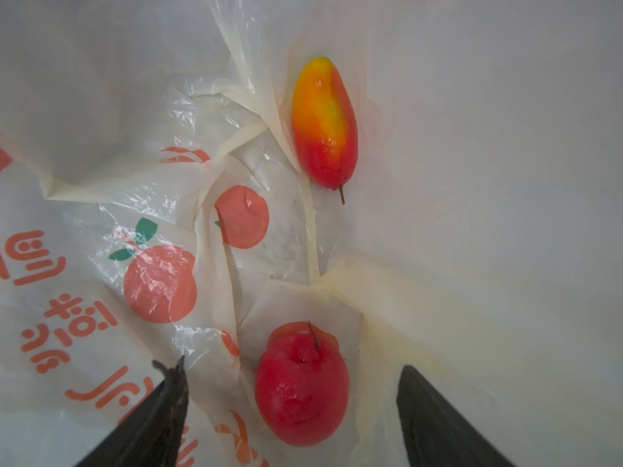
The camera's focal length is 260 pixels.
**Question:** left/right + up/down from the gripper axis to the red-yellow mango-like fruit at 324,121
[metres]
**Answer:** In the end effector's frame, pointing the fingers straight at the red-yellow mango-like fruit at 324,121 calls for a shift of 0.020 metres to the right and 0.071 metres up.

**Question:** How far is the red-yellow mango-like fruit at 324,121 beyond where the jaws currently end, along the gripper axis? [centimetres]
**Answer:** Projected onto the approach axis, the distance from the fingertips to the red-yellow mango-like fruit at 324,121 comes to 13.6 centimetres.

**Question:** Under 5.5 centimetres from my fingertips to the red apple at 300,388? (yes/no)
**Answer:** no

